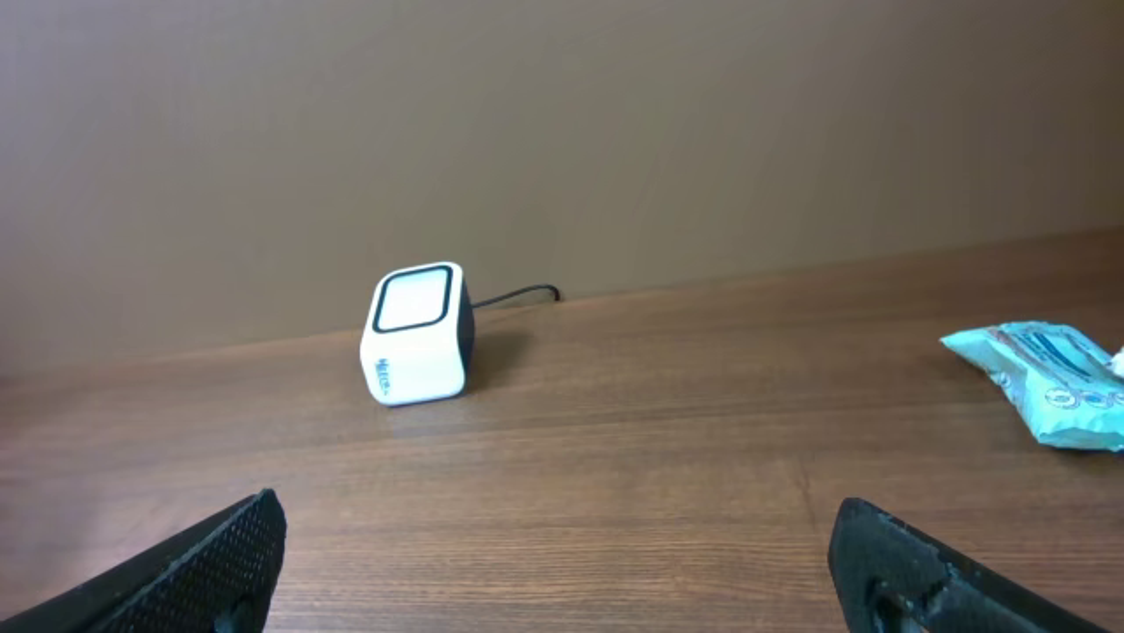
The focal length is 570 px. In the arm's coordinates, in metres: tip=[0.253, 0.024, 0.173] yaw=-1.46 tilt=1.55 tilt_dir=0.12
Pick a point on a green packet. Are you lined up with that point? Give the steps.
Green packet: pixel (1040, 359)
Spot straight below the gripper: below the picture
Gap right in the picture ~ 0.267 m
Gap up in the picture ~ 0.229 m
Picture right, in the arm's axes = (cos(yaw), sin(yaw)) = (cos(-1.46), sin(-1.46)) = (0.111, -0.994)
Picture up, in the arm's axes = (-sin(yaw), cos(yaw)) = (0.994, 0.111)
Move = gap right * picture right + gap up * picture up = 0.267 * (0.111, -0.994) + 0.229 * (0.994, 0.111) = (0.257, -0.240) m
New position = tip + move = (0.253, 0.024) + (0.257, -0.240) = (0.510, -0.216) m
Length of the move = sqrt(0.257**2 + (-0.240)**2) = 0.352 m
Lined up (within 0.02 m)? 0.352 >= 0.02, so no
